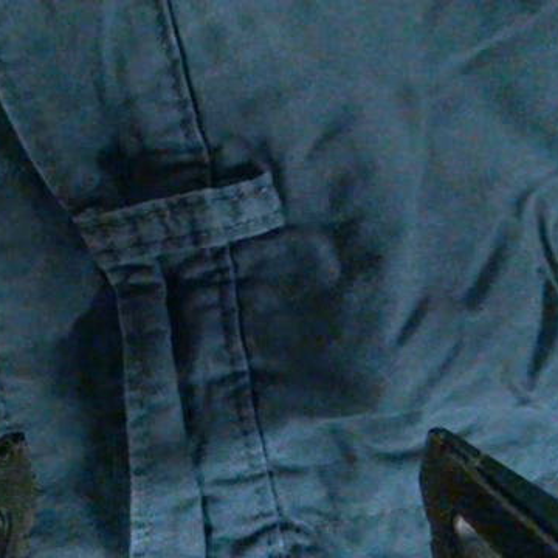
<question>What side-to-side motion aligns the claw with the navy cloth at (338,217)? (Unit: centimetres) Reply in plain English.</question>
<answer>2.9 centimetres to the right to line up with the navy cloth.</answer>
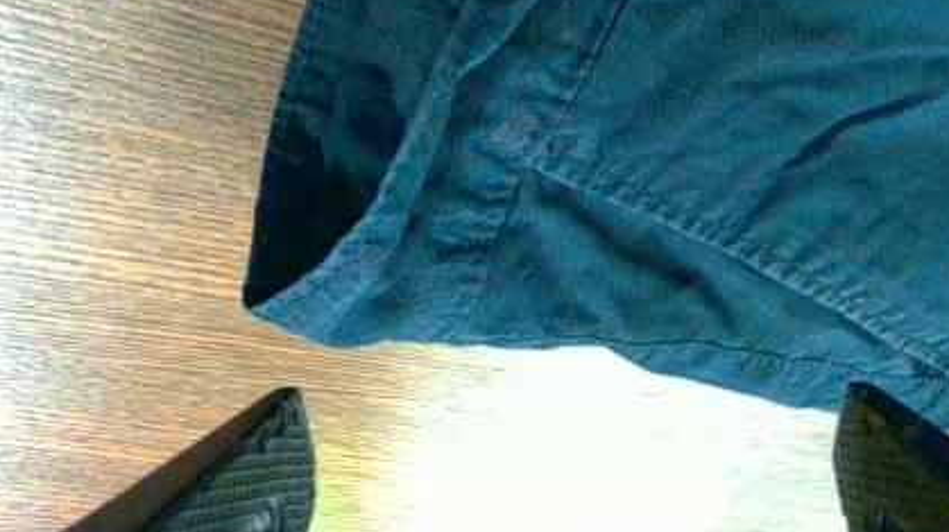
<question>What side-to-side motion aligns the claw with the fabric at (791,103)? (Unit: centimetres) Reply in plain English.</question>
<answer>4.5 centimetres to the right to line up with the fabric at (791,103).</answer>
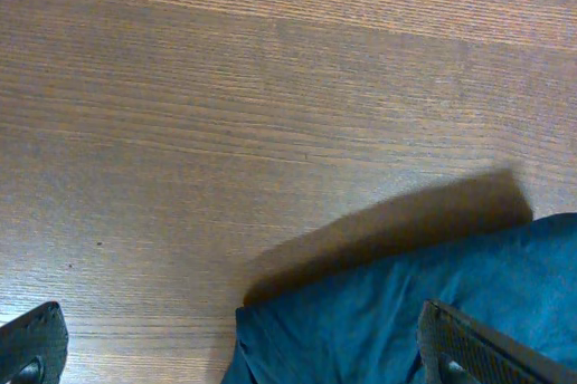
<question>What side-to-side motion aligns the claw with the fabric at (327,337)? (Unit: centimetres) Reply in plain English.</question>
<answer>6.3 centimetres to the right to line up with the fabric.</answer>
